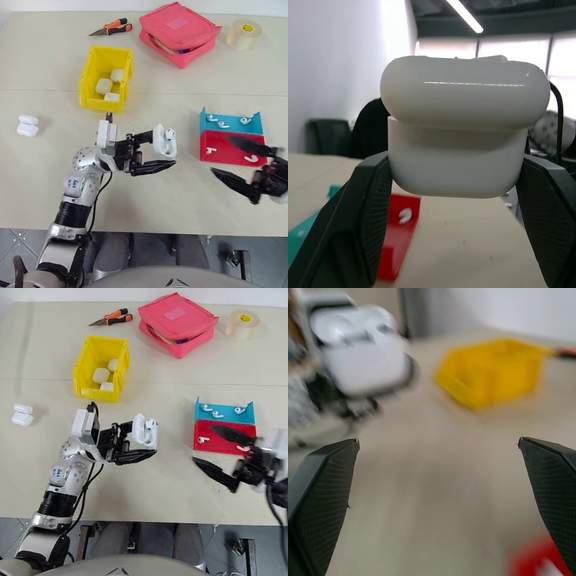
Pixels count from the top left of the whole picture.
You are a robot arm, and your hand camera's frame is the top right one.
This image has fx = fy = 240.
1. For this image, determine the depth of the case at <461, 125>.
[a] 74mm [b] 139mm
a
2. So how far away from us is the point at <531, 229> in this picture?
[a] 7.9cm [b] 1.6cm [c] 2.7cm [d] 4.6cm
a
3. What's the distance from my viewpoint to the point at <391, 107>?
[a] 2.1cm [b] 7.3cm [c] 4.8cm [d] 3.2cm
b
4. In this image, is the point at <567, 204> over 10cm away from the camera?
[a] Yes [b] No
b
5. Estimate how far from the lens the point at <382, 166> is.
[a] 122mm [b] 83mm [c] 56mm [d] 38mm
b
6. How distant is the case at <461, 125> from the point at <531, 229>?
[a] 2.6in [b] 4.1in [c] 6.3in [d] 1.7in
d
